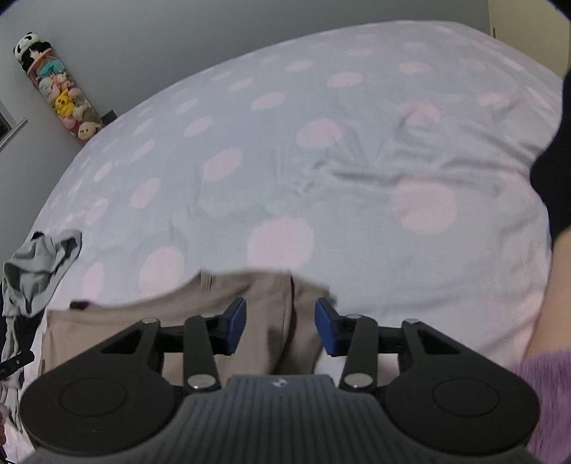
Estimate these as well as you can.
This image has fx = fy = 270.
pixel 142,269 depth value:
12 inches
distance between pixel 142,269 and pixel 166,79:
67 inches
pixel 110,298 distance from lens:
12 inches
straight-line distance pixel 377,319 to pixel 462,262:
4 inches
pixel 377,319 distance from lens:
8 inches
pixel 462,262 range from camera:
8 inches
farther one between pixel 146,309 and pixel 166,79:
pixel 166,79
